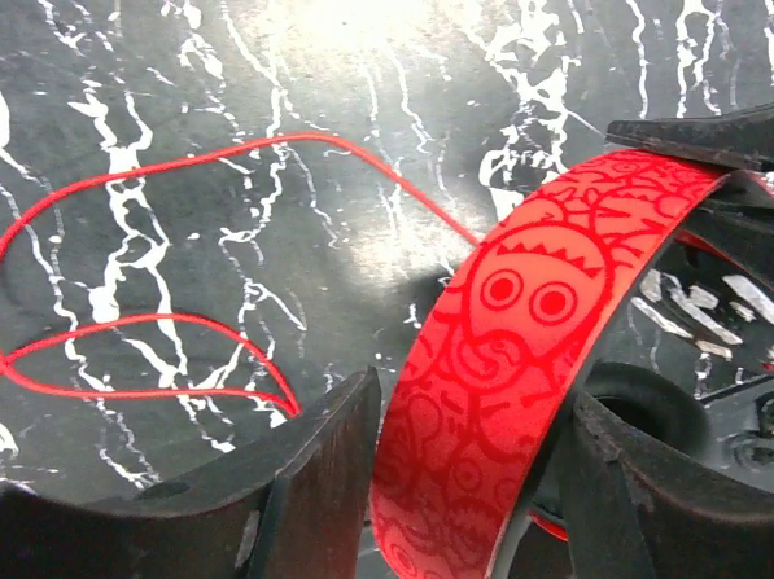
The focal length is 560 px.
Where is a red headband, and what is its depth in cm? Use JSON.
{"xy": [534, 294], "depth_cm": 11.6}
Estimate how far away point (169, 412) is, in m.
0.309
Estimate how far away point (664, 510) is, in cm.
6.4
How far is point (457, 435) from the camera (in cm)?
11.9
